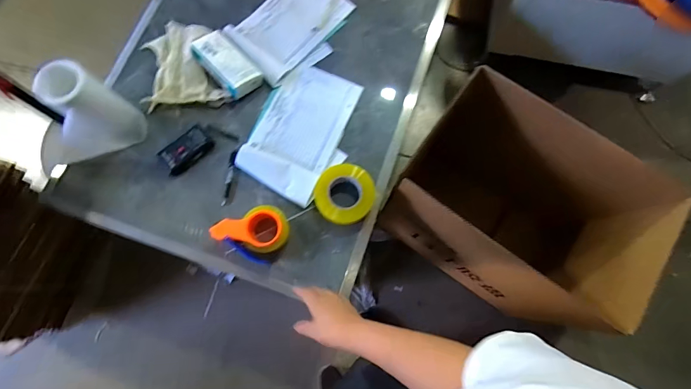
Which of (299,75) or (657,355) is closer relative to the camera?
(299,75)

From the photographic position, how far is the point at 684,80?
4.354ft

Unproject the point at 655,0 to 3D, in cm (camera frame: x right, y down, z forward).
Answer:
(83.3, -52.1, 94.9)

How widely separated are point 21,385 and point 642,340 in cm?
229.5

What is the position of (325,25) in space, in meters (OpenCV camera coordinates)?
(-0.055, -0.471, 0.979)

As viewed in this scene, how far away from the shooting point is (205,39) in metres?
0.895

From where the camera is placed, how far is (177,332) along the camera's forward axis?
4.028 ft

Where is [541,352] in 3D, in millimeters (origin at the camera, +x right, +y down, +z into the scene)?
(158, 127, 284)

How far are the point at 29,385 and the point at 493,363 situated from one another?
1.584 metres

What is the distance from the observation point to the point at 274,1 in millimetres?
1002

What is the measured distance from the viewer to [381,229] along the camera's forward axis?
126.1 cm

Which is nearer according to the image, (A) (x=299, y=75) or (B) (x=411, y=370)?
(B) (x=411, y=370)

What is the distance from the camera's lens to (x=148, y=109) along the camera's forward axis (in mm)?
912

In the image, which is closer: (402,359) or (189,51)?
(402,359)

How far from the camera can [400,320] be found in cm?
123.5

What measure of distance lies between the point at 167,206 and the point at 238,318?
0.577 metres

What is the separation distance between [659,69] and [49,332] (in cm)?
245.3

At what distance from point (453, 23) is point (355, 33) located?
768 mm

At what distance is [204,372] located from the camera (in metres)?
1.216

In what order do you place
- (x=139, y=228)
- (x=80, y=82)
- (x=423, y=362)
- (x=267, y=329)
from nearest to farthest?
(x=423, y=362)
(x=80, y=82)
(x=139, y=228)
(x=267, y=329)

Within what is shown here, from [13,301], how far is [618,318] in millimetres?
1564

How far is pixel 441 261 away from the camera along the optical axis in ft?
3.688

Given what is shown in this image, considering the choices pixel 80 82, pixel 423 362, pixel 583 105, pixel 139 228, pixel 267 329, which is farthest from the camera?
pixel 583 105
